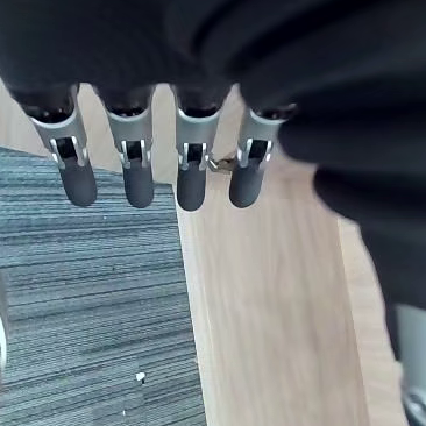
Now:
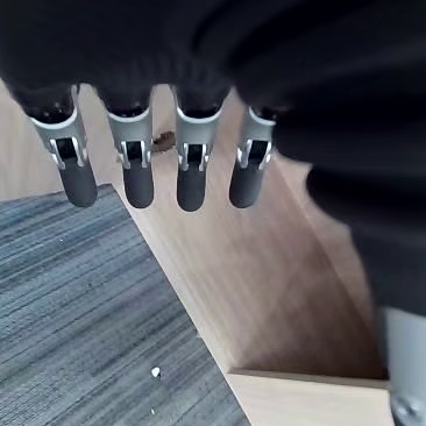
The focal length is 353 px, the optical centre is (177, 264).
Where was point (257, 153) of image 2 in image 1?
on the gripper
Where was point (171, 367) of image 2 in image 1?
[157, 378]
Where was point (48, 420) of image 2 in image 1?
[22, 378]
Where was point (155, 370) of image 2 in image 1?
[140, 375]
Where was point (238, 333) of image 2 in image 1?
[234, 373]
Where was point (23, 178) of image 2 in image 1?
[94, 146]
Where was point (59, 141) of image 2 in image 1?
on the gripper
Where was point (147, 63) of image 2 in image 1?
on the gripper
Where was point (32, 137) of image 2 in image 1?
hidden
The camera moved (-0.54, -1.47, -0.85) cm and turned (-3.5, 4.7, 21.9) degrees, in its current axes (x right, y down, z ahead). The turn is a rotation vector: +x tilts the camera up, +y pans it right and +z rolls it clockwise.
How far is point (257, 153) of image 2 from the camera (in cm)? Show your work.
In image 1: it moves with the camera, so can't triangulate
Depth by eye ~ 12.3 cm
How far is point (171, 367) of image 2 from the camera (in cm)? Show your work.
In image 1: (157, 378)
Lens distortion: small
With the camera's turn undone = (157, 378) rotated by (3.5, -4.7, -21.9) degrees = (169, 360)
Disparity in y = 360 - 367 = -7 px, too small to triangulate
Depth by eye ~ 66.4 cm
